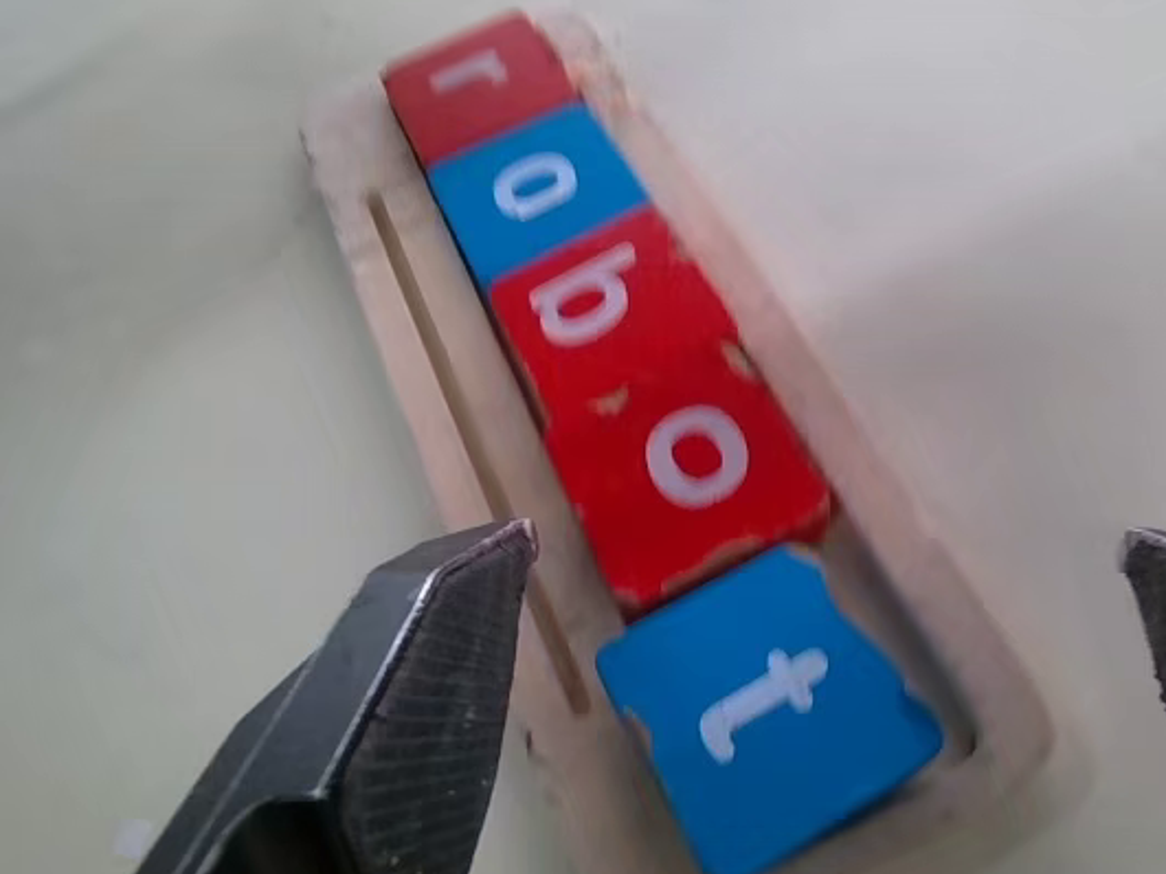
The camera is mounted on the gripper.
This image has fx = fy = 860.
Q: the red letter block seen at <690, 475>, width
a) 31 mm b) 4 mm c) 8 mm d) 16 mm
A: a
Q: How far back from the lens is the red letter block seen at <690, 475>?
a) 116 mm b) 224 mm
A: a
